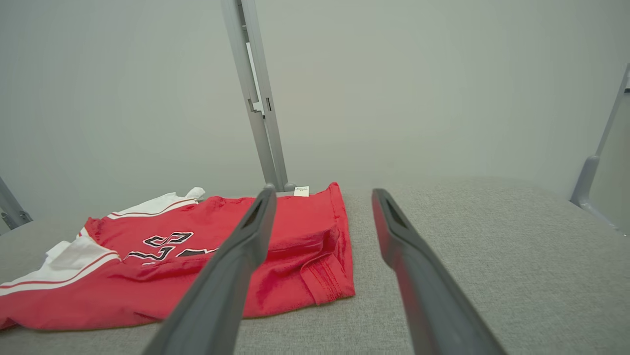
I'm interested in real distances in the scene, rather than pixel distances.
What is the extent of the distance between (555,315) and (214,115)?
2.516ft

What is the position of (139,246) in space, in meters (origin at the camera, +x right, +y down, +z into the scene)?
(-0.249, 0.099, 0.338)

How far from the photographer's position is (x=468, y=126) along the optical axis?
26.49 inches

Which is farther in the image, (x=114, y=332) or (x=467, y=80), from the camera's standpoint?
(x=467, y=80)

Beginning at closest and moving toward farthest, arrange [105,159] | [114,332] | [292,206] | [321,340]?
[321,340]
[114,332]
[292,206]
[105,159]

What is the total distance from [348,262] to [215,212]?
0.240 metres

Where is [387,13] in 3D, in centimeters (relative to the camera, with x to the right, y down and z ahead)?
(17.0, -38.7, 56.6)

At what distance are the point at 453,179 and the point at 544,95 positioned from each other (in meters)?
0.460

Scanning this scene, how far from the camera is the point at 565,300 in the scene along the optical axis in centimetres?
20.8

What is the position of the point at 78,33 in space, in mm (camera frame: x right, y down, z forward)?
(-632, -383, 612)

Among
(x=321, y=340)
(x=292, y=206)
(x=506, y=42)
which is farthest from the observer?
(x=506, y=42)

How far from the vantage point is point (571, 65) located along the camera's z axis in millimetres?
595

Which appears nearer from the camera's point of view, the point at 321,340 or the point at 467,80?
the point at 321,340

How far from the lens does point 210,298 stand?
6.1cm

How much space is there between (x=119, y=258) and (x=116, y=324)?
0.295 ft

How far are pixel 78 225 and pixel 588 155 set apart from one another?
1.291 m

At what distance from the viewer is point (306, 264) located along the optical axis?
0.260 metres

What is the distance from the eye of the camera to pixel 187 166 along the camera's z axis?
0.774m

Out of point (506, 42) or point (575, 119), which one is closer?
point (506, 42)

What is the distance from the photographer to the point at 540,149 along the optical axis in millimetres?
692

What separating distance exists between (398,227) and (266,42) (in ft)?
2.124

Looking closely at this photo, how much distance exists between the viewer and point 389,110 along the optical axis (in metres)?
0.662

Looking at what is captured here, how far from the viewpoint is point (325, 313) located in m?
0.222
